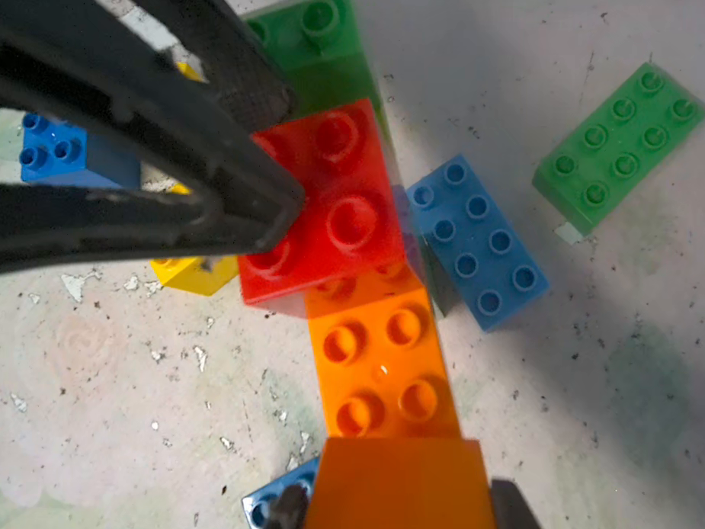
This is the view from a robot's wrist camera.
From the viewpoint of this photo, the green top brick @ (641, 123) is 0.21m away.
